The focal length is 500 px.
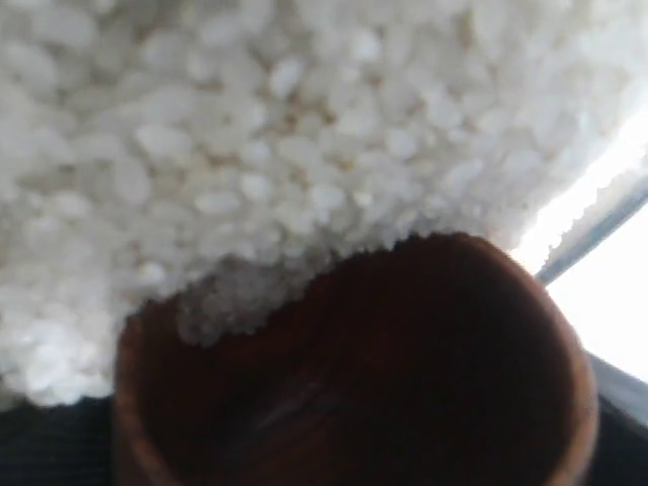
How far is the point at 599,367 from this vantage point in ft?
0.282

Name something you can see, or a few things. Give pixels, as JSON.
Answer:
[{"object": "wooden cup", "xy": [354, 376]}]
